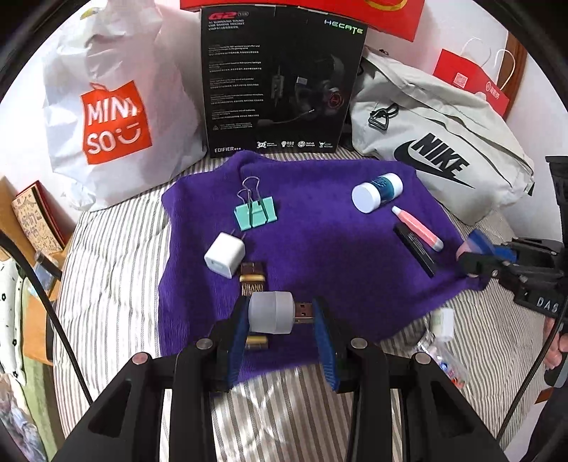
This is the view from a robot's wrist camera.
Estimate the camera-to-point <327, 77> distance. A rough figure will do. ~223 millimetres
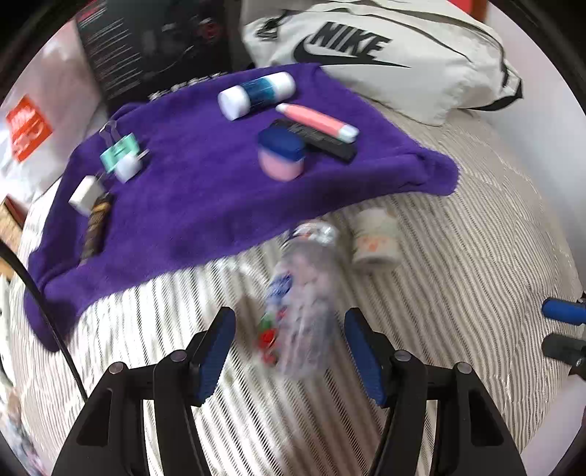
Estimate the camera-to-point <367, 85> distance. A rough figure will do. ~206 millimetres
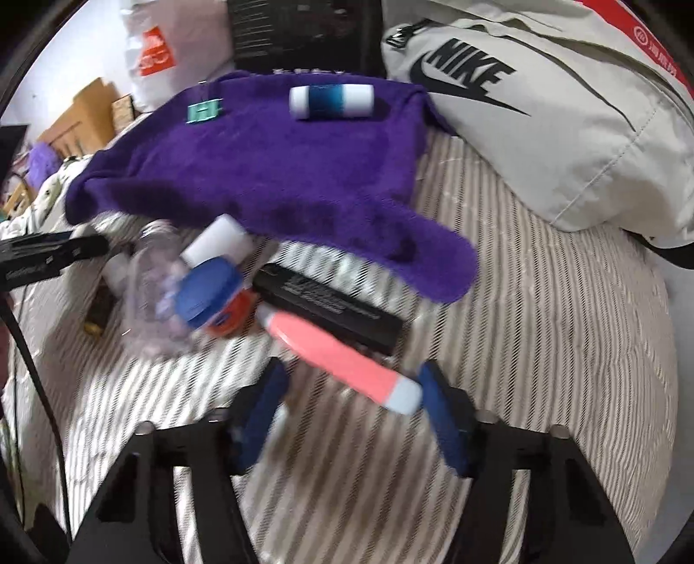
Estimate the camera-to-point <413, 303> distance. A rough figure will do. ~138 millimetres
